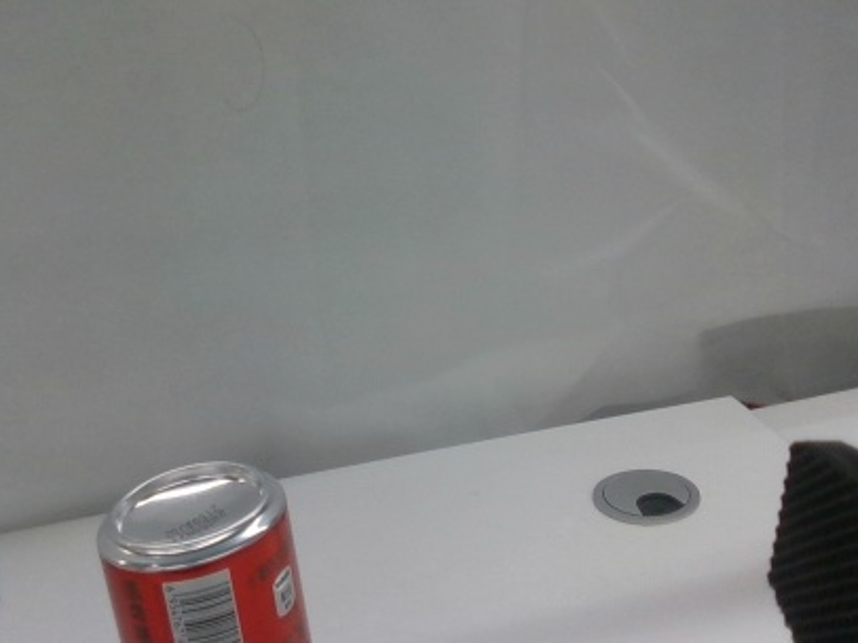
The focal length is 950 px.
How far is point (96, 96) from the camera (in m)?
0.56
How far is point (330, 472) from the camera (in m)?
0.61
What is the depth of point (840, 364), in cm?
71.9
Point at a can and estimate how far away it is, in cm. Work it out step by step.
Position in the image: (195, 529)
Opposite edges: (107, 577), (293, 546)
Size in pixels = √((293 - 107)² + (577 - 546)²) = 189 px
Real size ≈ 5.4 cm
Depth = focal length × real size / size in pixels = 950 × 5.4 / 189 = 27.1 cm
